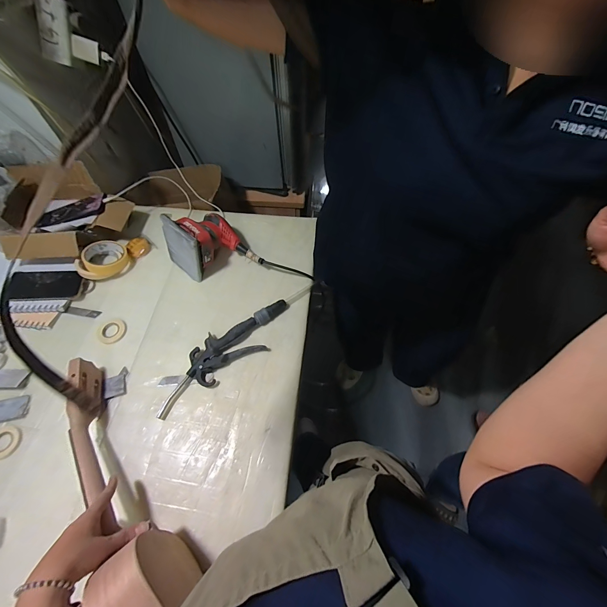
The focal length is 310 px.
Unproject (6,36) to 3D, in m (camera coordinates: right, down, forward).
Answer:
(-0.537, -0.483, 0.559)

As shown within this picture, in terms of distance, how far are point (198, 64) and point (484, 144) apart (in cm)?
71.9

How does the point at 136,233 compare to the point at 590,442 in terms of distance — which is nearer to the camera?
the point at 590,442

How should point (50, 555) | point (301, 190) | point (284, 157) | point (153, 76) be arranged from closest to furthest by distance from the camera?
1. point (50, 555)
2. point (153, 76)
3. point (284, 157)
4. point (301, 190)

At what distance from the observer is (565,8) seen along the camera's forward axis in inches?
10.67

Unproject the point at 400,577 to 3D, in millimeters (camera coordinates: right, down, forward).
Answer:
(53, 148, 167)

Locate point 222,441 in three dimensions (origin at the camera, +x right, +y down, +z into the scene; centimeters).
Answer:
(-14.3, 24.3, 54.4)

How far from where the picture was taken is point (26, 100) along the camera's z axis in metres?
0.639

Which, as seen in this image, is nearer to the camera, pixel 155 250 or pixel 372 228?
pixel 372 228

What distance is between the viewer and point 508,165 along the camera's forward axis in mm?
334

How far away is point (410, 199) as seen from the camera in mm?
412

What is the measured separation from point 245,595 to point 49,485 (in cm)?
54.4

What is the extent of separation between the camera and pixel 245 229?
0.802 meters

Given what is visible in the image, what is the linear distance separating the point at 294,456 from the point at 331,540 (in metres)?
1.072

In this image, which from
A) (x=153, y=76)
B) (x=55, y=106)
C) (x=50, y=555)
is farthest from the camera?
(x=153, y=76)

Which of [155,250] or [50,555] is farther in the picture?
[155,250]

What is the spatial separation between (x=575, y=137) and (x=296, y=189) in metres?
0.805

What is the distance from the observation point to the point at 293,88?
0.770 m

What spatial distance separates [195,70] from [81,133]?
0.663 metres

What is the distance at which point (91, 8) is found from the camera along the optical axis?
0.612m

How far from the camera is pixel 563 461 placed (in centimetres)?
25.0

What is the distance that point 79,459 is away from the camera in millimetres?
485

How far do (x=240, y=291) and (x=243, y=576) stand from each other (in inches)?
21.61
